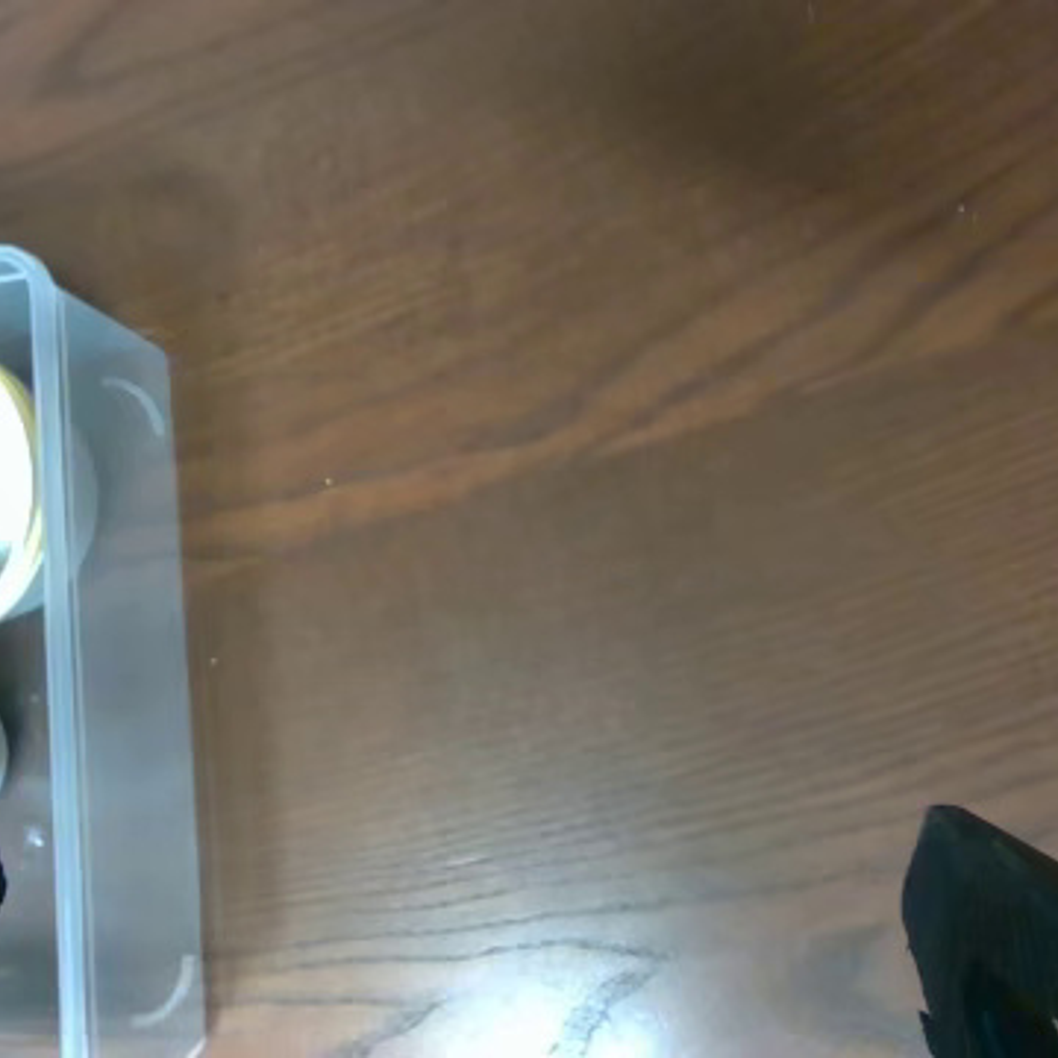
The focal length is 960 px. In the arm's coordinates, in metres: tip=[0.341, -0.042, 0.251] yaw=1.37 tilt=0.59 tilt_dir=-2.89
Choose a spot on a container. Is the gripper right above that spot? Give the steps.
Container: pixel (89, 983)
Spot straight below the gripper: (643, 690)
Gap right in the picture: about -0.163 m
Gap up in the picture: about -0.088 m
Picture right, in the arm's axes = (cos(yaw), sin(yaw)) = (cos(1.37), sin(1.37)) = (0.199, 0.980)
Picture up, in the arm's axes = (-sin(yaw), cos(yaw)) = (-0.980, 0.199)
Move = gap right * picture right + gap up * picture up = -0.163 * (0.199, 0.980) + (-0.088) * (-0.980, 0.199) = (0.054, -0.177) m
New position = tip + move = (0.341, -0.042) + (0.054, -0.177) = (0.395, -0.219) m
Distance to move = sqrt(0.054^2 + (-0.177)^2) = 0.185 m
Lined up (within 0.02 m)? 0.185 >= 0.02, so no
